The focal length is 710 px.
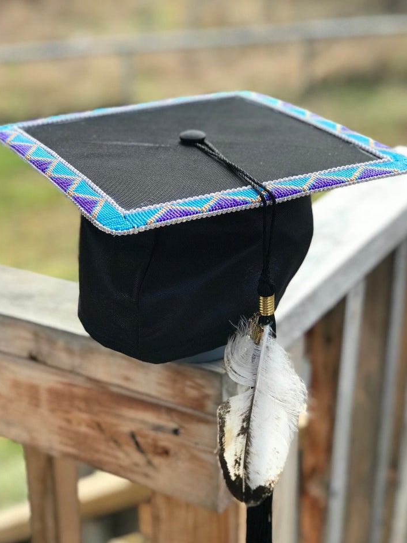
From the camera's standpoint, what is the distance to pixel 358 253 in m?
1.07

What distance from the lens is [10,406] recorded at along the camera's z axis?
947 mm

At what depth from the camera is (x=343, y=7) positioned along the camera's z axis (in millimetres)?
9548

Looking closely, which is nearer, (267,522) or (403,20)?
(267,522)

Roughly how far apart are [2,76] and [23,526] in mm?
5128

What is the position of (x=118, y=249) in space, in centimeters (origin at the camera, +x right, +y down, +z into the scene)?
(-8, -2, 70)

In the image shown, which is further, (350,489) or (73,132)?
(350,489)

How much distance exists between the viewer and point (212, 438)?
31.8 inches

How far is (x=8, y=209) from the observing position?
15.0ft

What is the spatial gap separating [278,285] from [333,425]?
1.94 feet

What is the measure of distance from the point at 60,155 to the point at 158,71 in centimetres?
639

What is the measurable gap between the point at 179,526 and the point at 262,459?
0.25m

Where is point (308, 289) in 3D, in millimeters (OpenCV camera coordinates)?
(139, 24, 933)

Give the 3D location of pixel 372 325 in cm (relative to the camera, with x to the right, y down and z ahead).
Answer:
(34, 11, 142)

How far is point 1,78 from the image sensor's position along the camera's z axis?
6.15 meters

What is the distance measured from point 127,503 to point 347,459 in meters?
0.69

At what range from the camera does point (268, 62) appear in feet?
22.9

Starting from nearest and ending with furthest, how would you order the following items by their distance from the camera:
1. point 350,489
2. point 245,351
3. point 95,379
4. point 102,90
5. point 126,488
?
point 245,351, point 95,379, point 350,489, point 126,488, point 102,90

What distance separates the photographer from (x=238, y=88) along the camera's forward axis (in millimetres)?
6957

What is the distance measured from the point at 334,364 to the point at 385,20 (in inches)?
291

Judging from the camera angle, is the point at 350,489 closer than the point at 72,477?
No

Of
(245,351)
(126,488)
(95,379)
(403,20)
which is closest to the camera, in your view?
(245,351)

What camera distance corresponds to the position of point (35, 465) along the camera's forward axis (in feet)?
3.22
